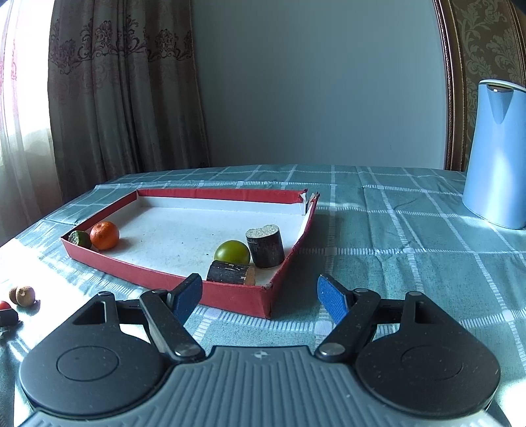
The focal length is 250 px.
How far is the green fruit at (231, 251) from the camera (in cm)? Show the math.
Physical size ~ 3.1 cm
Endpoints: (216, 250), (249, 253)
Apparent size = sqrt((249 - 216)**2 + (253 - 250)**2) = 33 px
Distance from the camera = focal length * physical size / apparent size = 250 * 3.1 / 33 = 23.5 cm
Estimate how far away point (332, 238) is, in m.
0.277
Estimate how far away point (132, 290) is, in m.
0.223
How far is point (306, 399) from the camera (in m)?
0.040
